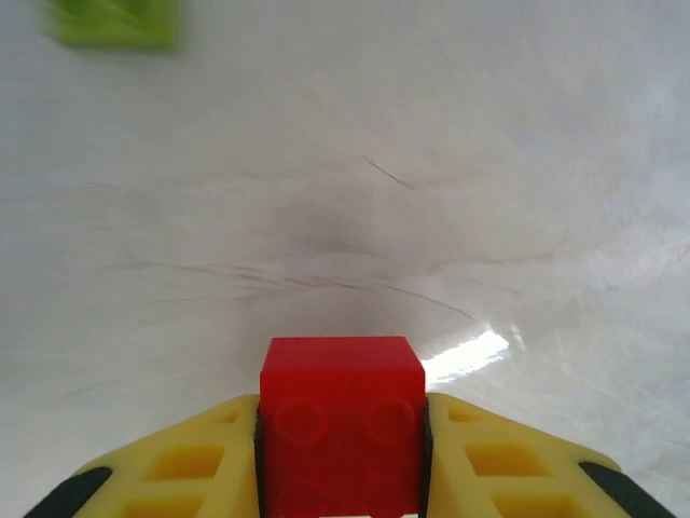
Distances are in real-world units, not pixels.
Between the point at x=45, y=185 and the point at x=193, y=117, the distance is 0.05 metres.
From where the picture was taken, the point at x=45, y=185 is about 0.12 metres away.
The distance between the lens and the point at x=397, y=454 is 0.08 metres.
